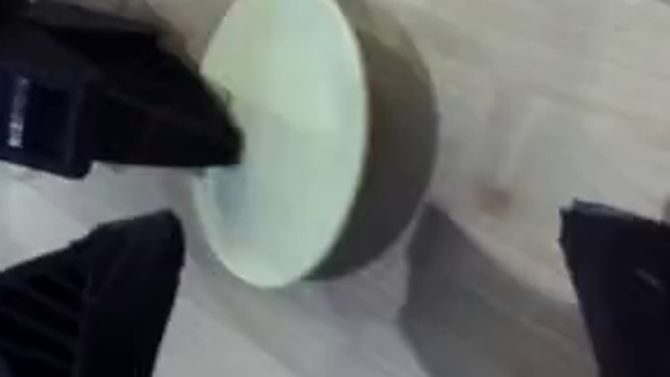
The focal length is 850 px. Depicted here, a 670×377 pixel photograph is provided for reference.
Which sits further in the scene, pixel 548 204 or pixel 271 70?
pixel 271 70

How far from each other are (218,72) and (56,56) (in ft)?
0.229

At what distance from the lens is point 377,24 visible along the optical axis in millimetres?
320

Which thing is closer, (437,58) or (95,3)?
(437,58)

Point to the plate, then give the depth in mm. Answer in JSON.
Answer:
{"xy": [289, 130], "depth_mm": 311}

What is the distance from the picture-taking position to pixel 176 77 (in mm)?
344

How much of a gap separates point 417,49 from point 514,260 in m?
0.085

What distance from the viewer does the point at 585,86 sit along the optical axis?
28.0 centimetres

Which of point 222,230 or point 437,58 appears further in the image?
point 222,230

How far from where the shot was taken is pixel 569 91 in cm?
28.3

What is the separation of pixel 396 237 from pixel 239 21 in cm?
10.7

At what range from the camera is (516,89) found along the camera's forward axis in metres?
0.292

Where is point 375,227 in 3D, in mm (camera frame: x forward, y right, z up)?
(319, 15, -15)

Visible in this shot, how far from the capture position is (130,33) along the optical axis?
1.145ft

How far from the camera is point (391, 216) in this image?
0.316 m

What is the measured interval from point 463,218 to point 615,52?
77 millimetres

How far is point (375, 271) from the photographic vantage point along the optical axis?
319 mm

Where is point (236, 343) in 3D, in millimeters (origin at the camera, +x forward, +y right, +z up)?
(351, -40, -64)
